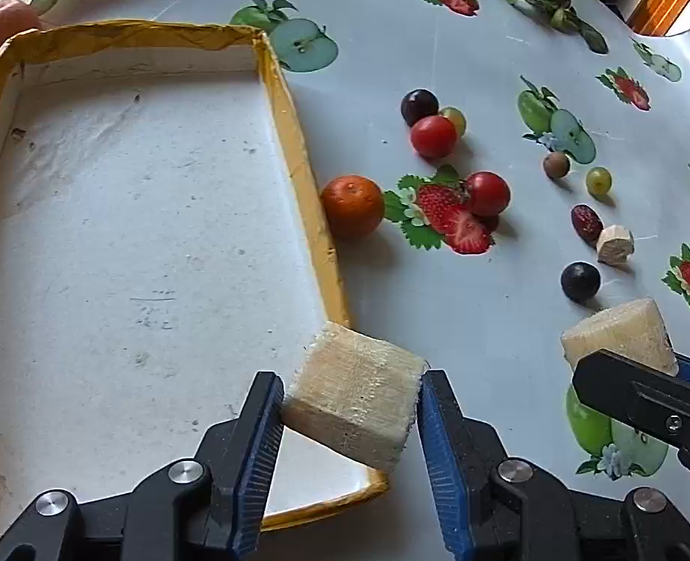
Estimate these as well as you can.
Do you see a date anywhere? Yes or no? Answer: yes
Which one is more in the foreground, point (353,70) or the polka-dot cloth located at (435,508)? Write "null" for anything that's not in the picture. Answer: null
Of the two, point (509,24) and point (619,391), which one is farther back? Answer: point (509,24)
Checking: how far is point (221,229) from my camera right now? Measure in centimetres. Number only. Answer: 24
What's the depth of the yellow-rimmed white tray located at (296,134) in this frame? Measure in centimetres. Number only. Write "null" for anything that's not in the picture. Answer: 24
